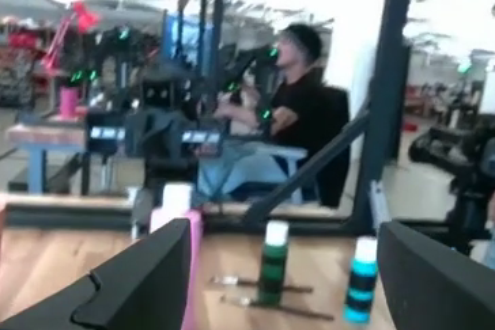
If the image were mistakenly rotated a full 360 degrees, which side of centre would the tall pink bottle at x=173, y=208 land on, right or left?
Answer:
Left.
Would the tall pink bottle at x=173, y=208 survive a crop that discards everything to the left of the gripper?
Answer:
No.
